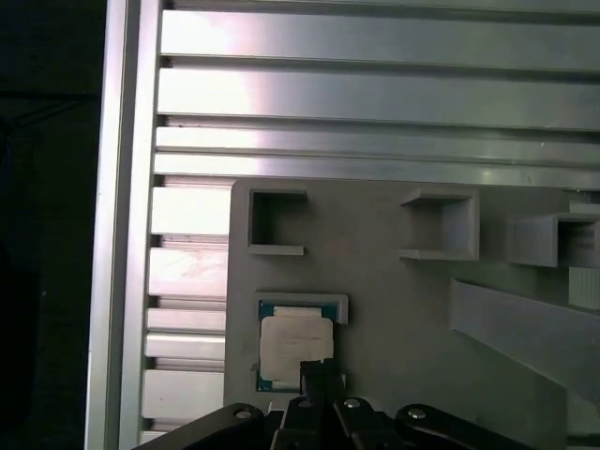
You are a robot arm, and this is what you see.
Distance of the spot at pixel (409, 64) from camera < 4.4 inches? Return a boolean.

False

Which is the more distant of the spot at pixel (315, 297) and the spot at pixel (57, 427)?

spot at pixel (57, 427)

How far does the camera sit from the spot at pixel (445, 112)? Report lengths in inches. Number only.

9.6

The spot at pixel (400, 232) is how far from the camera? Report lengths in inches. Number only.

9.3

